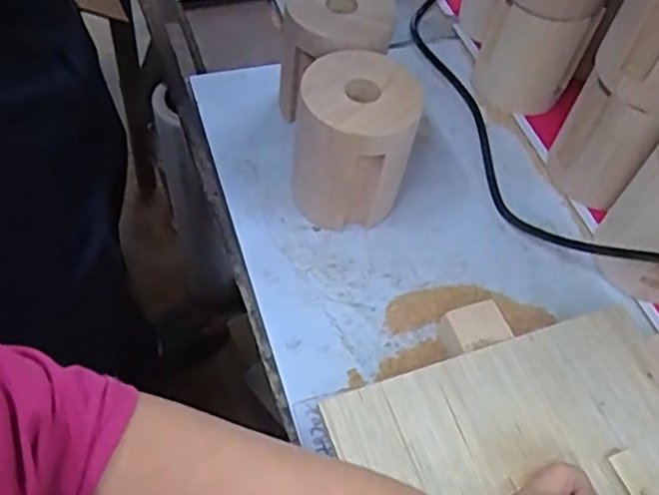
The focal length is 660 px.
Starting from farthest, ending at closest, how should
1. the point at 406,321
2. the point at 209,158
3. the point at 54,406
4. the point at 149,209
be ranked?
the point at 149,209, the point at 209,158, the point at 406,321, the point at 54,406

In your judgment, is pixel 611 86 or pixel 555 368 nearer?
pixel 555 368

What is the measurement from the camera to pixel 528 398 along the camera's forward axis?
39.0cm

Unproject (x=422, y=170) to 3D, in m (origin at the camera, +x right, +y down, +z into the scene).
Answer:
(0.074, -0.061, 0.527)

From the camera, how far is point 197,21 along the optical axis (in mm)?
620

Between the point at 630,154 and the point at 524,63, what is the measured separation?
0.117 metres

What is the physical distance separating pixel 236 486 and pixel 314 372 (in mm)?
142

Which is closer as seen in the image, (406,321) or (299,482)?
(299,482)

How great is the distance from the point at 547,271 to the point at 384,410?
180mm

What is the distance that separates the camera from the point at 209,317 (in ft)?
3.772

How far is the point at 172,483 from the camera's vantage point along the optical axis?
0.271 meters

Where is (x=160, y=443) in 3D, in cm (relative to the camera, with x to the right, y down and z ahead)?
(-7.1, 8.2, 27.8)

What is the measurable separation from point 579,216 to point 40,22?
411mm

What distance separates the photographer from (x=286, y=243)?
47.2 cm

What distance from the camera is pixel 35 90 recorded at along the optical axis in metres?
0.442

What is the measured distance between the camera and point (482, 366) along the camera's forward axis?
39.9 centimetres

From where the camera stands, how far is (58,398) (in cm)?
27.1

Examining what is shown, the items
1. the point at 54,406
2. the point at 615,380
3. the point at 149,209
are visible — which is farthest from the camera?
the point at 149,209

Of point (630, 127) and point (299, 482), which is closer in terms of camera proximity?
point (299, 482)

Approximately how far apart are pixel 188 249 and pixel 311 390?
0.829 m

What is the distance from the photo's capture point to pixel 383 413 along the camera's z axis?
1.244 ft

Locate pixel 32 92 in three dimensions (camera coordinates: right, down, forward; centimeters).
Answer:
(-19.7, -10.3, 44.1)

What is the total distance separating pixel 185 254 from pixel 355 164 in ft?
2.695
